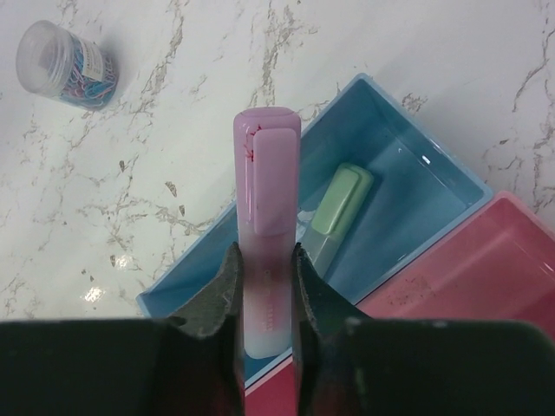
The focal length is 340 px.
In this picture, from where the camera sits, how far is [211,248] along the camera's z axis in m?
0.19

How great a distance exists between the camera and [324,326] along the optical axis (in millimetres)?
70

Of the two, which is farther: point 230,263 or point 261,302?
point 261,302

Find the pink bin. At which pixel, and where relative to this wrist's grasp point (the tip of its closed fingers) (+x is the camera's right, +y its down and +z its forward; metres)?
(486, 273), offset (0.116, 0.014, 0.034)

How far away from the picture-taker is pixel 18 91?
0.37 meters

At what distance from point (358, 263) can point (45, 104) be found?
0.36 metres

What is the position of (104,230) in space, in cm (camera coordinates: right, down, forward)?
(-15.8, 2.0, 31.0)

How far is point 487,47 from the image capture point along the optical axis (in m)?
0.19

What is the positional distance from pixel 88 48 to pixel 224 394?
12.15 inches

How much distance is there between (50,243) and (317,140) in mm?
311

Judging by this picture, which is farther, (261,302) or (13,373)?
(261,302)

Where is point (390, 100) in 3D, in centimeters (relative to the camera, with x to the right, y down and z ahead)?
(4.8, -4.5, 14.0)

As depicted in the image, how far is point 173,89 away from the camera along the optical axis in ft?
0.92

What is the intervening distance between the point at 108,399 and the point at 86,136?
34.7 centimetres

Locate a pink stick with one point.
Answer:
(267,182)

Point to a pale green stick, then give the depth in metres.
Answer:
(340, 202), 0.198 metres

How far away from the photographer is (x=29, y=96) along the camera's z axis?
0.36 m

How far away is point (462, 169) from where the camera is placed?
0.416ft

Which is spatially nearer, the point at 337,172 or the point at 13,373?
the point at 13,373

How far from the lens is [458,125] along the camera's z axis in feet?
0.64
